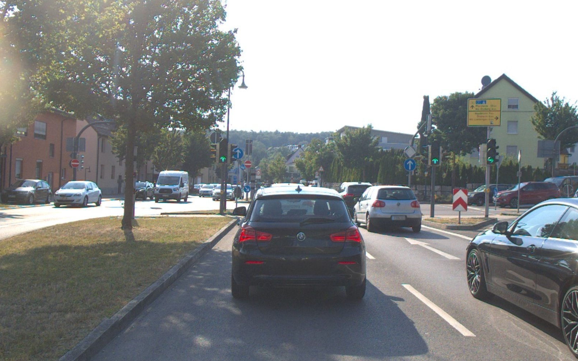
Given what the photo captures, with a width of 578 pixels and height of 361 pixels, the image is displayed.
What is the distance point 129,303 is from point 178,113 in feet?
38.6

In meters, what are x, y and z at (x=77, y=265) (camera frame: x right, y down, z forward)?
(-3.44, 1.32, 9.46)

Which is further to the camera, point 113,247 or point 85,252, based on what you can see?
point 113,247

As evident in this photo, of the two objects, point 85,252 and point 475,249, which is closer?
point 475,249

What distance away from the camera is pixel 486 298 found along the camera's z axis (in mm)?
7816

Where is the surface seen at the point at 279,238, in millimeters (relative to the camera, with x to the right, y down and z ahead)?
(-114, 670, 7021)

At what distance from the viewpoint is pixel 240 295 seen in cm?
738

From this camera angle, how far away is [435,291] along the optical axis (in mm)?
8314

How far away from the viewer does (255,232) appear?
23.6 ft

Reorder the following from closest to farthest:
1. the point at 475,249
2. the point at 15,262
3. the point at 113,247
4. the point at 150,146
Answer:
the point at 475,249, the point at 15,262, the point at 113,247, the point at 150,146

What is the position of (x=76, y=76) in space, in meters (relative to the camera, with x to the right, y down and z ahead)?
(-5.50, -2.56, 15.03)

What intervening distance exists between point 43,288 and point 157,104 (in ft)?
25.6

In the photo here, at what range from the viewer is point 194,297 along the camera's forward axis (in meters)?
7.72

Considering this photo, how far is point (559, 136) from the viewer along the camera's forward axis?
56.3 meters

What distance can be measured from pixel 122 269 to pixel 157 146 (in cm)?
5534

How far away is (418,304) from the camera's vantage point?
7461mm

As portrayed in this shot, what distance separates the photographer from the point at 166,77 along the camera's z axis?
13693mm

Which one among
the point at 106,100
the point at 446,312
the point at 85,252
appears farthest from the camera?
the point at 106,100

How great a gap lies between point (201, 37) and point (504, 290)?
957 cm

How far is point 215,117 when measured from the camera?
16348 mm

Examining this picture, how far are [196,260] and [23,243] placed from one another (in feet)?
14.8

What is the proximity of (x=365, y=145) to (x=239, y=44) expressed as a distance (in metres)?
45.4

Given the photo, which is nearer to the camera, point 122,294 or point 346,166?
point 122,294
